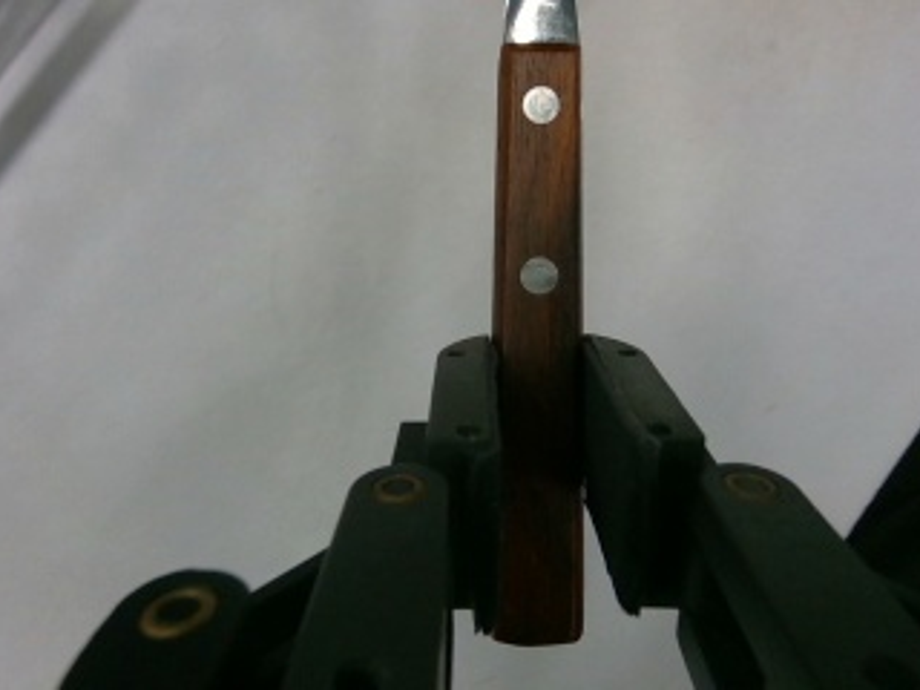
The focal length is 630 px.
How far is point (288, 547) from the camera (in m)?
0.143
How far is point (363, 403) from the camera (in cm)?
14.5
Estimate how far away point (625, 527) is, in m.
0.073
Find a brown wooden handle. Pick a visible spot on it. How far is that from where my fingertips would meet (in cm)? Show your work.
Where the fingertips would meet: pixel (538, 386), depth ≈ 11.4 cm
Brown wooden handle: pixel (539, 317), depth ≈ 8.8 cm
Forward = object depth - fingertip depth = 8.8 - 11.4 = -2.6 cm
Right of the fingertips ≈ -0.2 cm
Down from the fingertips ≈ -1.1 cm
Distance = √(forward² + right² + down²) = √((-2.6)² + (-0.2)² + (-1.1)²) = 2.8 cm
